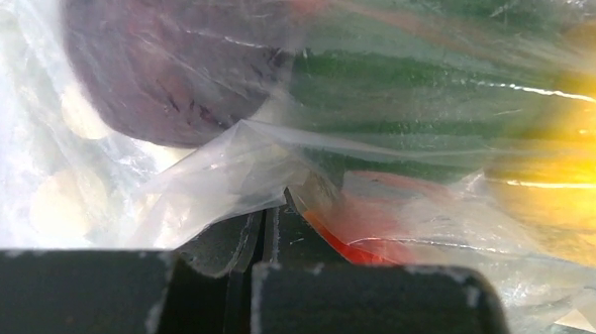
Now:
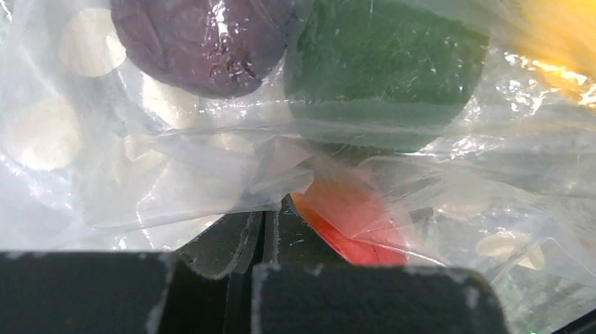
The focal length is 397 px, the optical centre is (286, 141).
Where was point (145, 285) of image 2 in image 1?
on the gripper
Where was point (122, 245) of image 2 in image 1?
hidden
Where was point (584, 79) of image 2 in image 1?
out of view
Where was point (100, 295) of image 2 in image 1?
on the gripper
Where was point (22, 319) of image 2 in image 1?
on the gripper
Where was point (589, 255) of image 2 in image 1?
out of view
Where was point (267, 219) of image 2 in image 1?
on the gripper
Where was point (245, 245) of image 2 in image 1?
on the gripper
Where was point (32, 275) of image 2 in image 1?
on the gripper
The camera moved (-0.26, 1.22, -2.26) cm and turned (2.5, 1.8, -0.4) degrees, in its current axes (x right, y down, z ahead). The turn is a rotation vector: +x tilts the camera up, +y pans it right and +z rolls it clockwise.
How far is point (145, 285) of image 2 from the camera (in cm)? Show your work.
Match in image 1: it moves with the camera, so can't triangulate
Estimated depth ~ 3.2 cm
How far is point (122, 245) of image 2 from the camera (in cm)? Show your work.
Match in image 1: hidden, so can't triangulate
Estimated depth ~ 21.7 cm
